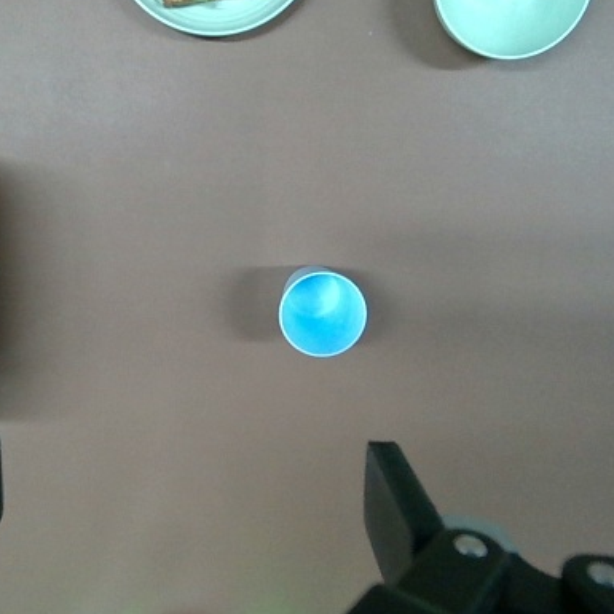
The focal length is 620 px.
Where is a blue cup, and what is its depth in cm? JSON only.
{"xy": [322, 310], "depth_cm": 60.7}
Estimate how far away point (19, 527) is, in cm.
67.7
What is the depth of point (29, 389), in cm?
65.2
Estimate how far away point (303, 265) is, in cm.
62.4
